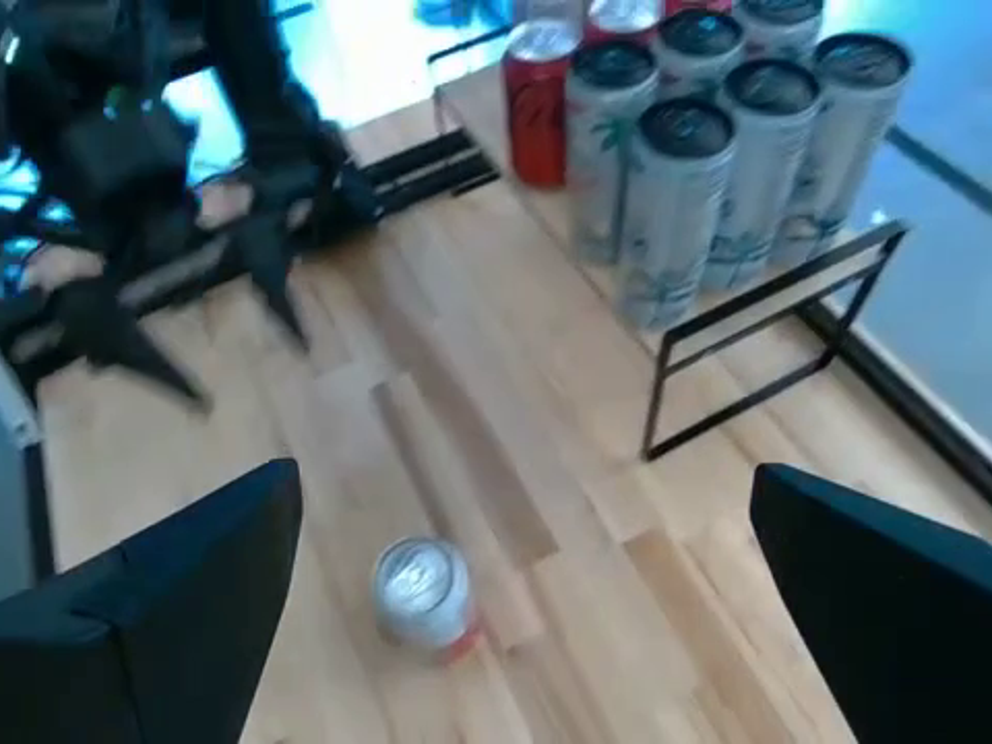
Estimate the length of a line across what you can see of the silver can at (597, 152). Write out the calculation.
Physical size ~ 15.8 cm
Endpoints: (577, 255), (620, 40)
Size in pixels = sqrt((620 - 577)**2 + (255 - 40)**2) = 219 px
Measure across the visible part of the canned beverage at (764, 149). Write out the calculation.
Physical size ~ 14.6 cm
Endpoints: (752, 278), (774, 60)
Size in pixels = sqrt((774 - 752)**2 + (278 - 60)**2) = 219 px
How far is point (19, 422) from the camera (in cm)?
67.0
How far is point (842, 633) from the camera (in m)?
0.086
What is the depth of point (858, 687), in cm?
8.3
